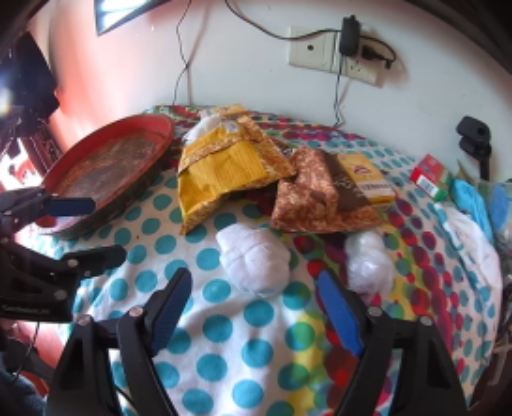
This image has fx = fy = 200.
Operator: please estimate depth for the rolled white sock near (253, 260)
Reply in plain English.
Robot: It's roughly 5.6 inches from the lens.
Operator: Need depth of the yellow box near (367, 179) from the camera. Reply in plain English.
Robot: Approximately 8.4 inches.
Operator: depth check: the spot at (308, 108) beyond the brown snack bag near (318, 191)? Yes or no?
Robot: Yes
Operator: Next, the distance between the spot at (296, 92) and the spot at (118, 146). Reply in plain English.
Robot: Somewhere around 15.4 inches.
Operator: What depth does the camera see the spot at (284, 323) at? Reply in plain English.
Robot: 5.5 inches from the camera.
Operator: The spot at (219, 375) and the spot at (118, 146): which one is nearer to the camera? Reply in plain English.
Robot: The spot at (219, 375), it seems.
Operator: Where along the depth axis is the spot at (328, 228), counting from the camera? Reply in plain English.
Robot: Estimated at 6.0 inches.
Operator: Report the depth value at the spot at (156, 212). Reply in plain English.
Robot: That's 8.5 inches.
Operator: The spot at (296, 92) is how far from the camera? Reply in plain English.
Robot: Depth: 14.0 inches.
